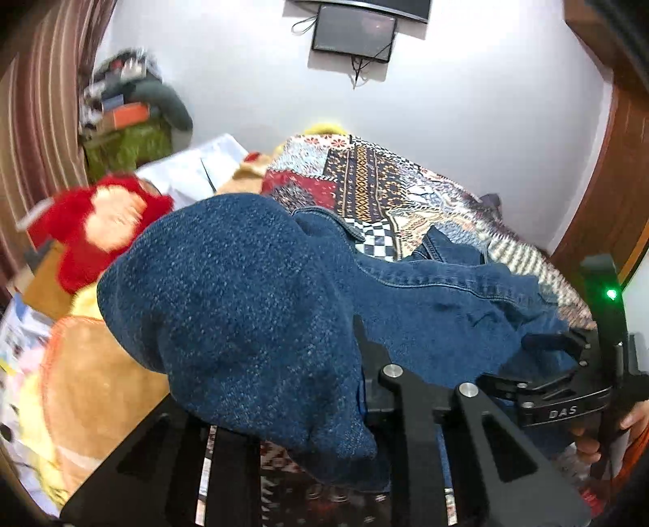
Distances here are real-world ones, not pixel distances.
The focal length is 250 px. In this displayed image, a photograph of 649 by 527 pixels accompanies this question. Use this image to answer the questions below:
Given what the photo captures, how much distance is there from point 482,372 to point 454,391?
14.3cm

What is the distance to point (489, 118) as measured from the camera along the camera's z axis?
106.3cm

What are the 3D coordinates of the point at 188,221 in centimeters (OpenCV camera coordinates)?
(-3.8, -1.1, 6.2)

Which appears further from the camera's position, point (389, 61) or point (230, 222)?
point (389, 61)

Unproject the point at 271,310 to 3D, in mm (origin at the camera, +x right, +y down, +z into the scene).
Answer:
(-14, 13, 62)

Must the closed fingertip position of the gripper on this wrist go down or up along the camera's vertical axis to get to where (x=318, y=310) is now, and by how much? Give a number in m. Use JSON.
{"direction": "up", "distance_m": 0.021}

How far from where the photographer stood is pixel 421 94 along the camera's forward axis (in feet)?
3.501

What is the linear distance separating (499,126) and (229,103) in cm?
163.2

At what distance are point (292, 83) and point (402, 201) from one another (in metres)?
1.095

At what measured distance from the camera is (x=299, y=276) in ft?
0.230

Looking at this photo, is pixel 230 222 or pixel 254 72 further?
pixel 254 72

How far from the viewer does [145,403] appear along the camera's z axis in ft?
0.475

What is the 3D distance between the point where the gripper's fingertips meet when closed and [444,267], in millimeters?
158

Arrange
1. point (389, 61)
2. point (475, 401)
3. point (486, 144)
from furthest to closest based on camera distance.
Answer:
point (486, 144) > point (389, 61) > point (475, 401)

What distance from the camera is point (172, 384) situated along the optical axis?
0.052 meters

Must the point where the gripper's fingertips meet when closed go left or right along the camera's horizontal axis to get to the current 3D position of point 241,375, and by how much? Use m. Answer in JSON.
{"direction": "left", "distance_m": 0.021}

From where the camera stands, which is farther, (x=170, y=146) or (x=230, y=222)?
(x=170, y=146)

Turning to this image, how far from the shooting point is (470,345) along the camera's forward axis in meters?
0.180

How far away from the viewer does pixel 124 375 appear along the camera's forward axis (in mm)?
141

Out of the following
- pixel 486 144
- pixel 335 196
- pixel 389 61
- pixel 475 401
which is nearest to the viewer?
pixel 475 401

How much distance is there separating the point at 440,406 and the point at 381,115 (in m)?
1.424

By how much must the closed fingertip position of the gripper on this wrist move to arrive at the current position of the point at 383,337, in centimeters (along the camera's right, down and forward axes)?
(4.3, 2.2, 4.2)

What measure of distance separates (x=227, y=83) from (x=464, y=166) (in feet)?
4.909

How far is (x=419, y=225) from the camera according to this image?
1.177 feet

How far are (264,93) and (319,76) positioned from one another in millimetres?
321

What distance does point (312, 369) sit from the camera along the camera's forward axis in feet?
0.198

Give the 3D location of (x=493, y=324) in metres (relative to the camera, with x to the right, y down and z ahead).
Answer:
(0.165, 0.063, 0.198)
